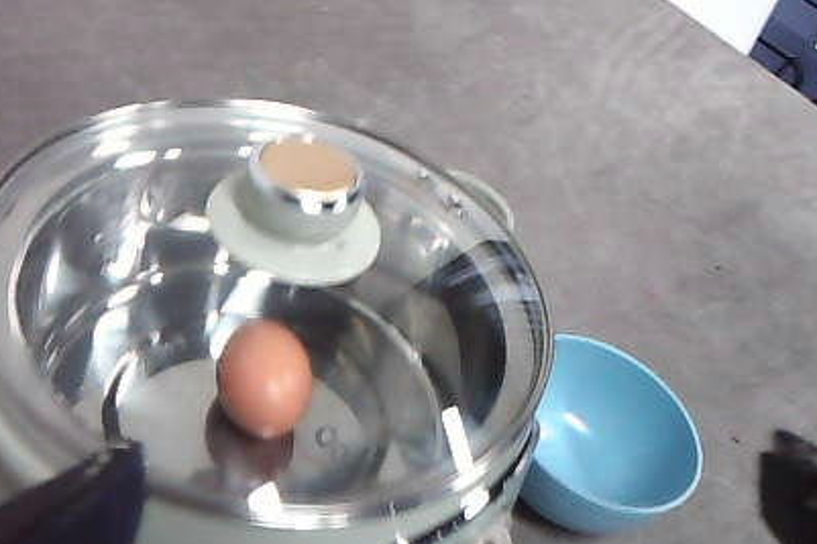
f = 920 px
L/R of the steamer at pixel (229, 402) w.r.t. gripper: left
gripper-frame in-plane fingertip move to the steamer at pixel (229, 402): 4.0 inches to the left, then 4.9 inches down
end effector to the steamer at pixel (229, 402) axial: 10.0 inches
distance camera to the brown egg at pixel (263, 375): 16.2 inches
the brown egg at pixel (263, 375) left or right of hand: left
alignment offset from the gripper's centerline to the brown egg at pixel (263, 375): 3.4 inches to the left, then 4.4 inches down
